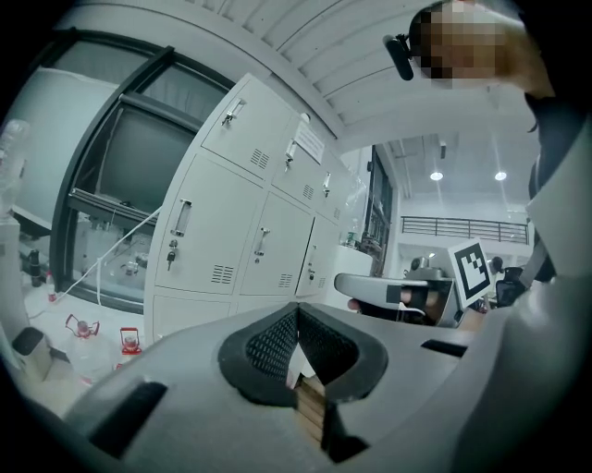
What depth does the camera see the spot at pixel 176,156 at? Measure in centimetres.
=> Approx. 80.6 centimetres
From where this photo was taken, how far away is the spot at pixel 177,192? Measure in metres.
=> Approx. 0.326 metres
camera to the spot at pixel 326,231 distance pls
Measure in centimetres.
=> Approx. 82.0 centimetres
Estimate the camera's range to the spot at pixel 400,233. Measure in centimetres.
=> Approx. 533.6 centimetres
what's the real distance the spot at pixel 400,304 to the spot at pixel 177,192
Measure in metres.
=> Approx. 0.538 metres
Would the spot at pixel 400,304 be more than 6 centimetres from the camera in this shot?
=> Yep
